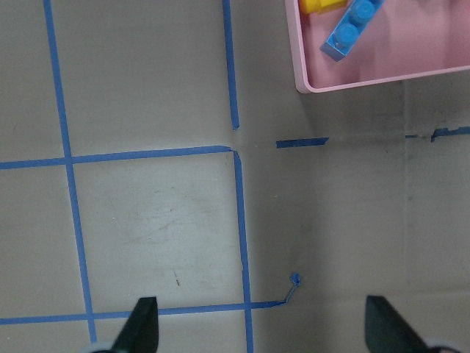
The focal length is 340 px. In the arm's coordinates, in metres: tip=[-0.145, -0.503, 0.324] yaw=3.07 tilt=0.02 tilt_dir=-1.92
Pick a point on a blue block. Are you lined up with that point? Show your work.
Blue block: pixel (351, 29)
Going straight down, the gripper lands at: (246, 195)
Offset right in the image ≈ 0.127 m
Offset up in the image ≈ 0.205 m
Image right, in the arm's axes = (cos(yaw), sin(yaw)) = (cos(3.07), sin(3.07)) = (-0.997, 0.072)
Image up, in the arm's axes = (-sin(yaw), cos(yaw)) = (-0.072, -0.997)
Move = offset right × image right + offset up × image up = 0.127 × (-0.997, 0.072) + 0.205 × (-0.072, -0.997) = (-0.141, -0.195) m
Goal = tip + move = (-0.145, -0.503) + (-0.141, -0.195) = (-0.286, -0.698) m
Distance to move = √((-0.141)² + (-0.195)²) = 0.241 m
Lined up (within 0.02 m)? 0.241 ≥ 0.02, so no
